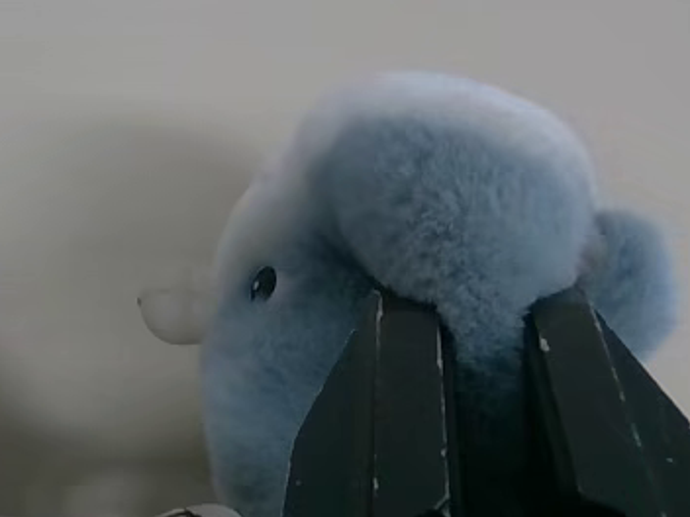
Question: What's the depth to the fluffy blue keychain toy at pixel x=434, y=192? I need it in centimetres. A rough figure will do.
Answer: 8cm

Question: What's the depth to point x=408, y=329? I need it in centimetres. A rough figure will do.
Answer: 8cm

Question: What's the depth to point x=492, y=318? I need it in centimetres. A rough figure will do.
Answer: 8cm

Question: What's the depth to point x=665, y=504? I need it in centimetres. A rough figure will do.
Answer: 6cm

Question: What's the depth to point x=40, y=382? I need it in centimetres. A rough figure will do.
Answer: 14cm

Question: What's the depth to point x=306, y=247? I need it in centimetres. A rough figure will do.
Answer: 10cm

